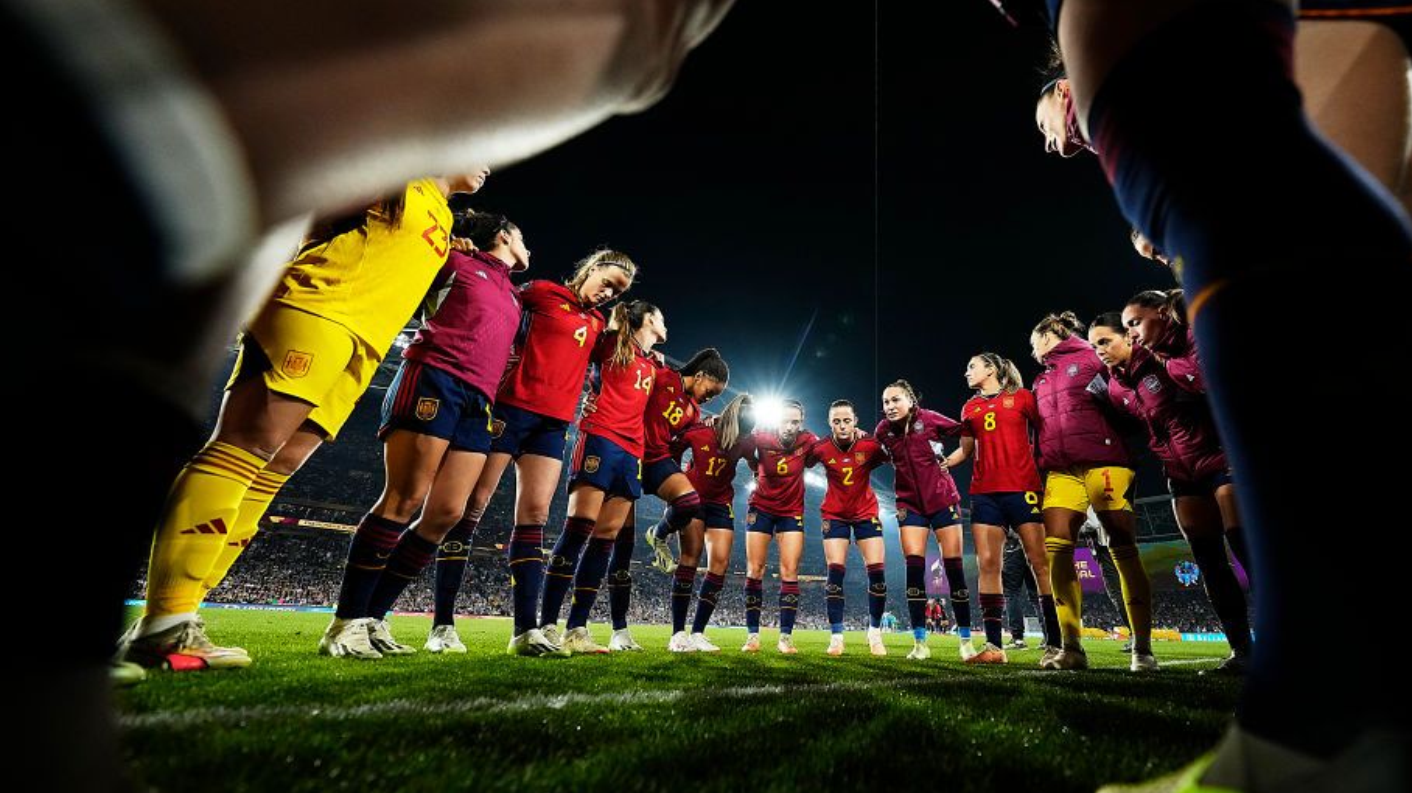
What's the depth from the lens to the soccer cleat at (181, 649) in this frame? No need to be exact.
About 1.6 metres.

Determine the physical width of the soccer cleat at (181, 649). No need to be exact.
About 0.1 metres.

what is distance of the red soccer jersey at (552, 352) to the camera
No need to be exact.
About 2.9 metres.

